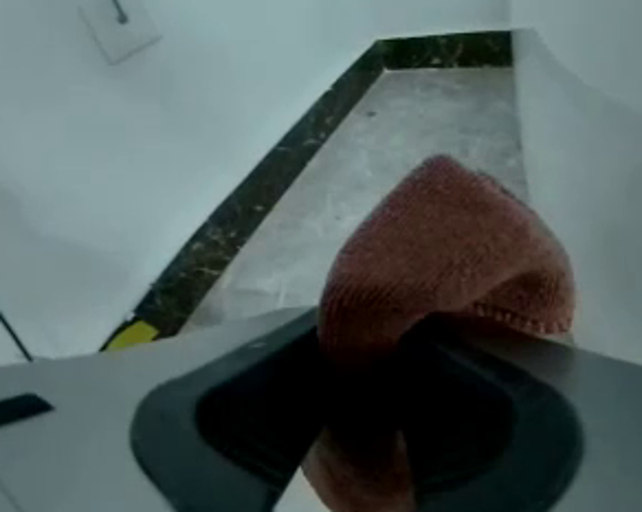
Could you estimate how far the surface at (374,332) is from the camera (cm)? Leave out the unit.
9.1

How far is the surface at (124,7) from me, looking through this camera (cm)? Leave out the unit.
33.5

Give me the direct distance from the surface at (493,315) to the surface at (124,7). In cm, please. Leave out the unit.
52.4

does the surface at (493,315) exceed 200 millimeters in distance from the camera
Nope

